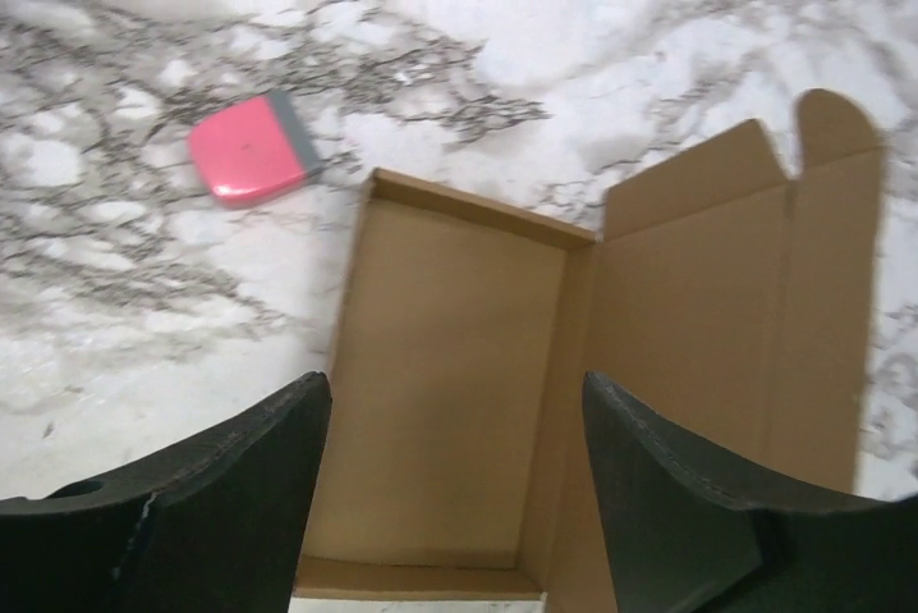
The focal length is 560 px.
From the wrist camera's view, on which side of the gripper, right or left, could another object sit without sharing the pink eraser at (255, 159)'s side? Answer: right
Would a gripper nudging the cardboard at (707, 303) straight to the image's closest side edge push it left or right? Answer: right
